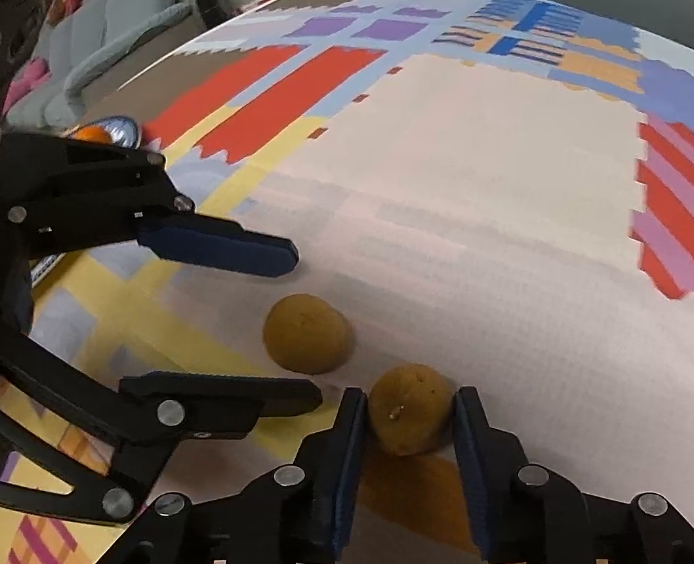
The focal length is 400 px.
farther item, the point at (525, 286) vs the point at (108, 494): point at (525, 286)
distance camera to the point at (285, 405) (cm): 12
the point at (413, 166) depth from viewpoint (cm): 20
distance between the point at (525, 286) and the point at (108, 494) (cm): 16
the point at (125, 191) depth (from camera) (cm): 12
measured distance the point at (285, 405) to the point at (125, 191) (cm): 9
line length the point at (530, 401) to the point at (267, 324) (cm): 9
